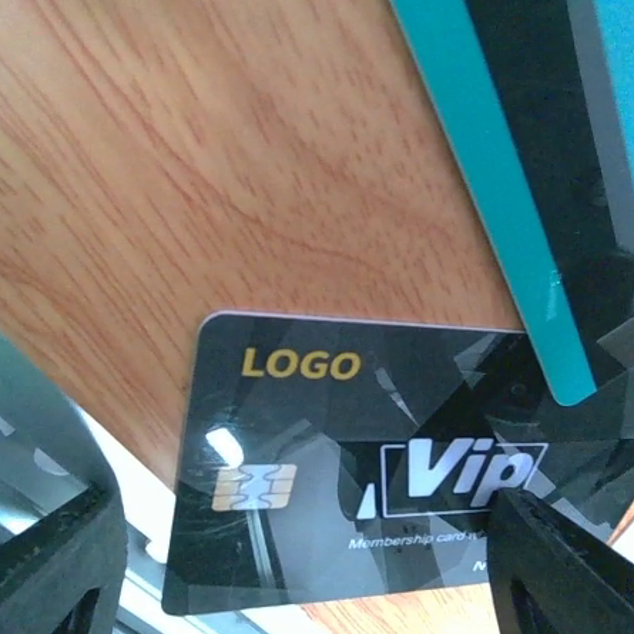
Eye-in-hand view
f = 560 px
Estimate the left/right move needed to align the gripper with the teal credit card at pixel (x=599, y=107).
About 3.3 cm to the right.
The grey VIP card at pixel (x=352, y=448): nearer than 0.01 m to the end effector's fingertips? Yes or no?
no
